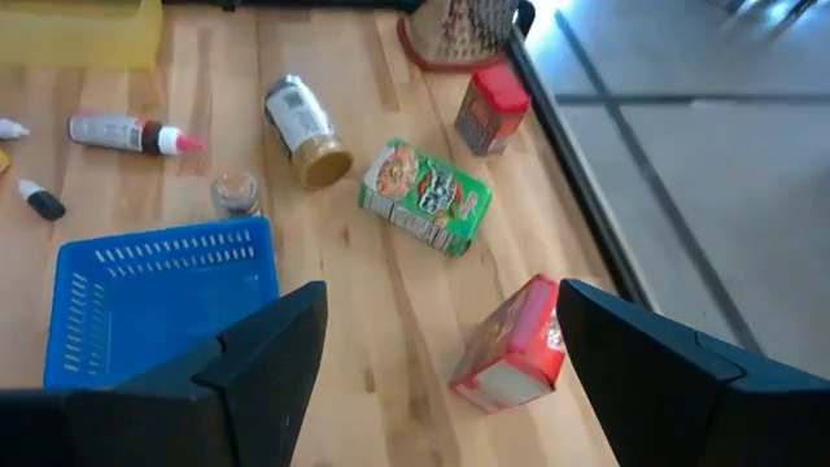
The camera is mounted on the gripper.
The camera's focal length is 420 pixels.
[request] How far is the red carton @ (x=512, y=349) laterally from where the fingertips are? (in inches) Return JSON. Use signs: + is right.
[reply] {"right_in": 2.1}
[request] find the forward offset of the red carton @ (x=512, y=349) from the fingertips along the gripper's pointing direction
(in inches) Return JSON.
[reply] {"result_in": 5.2}
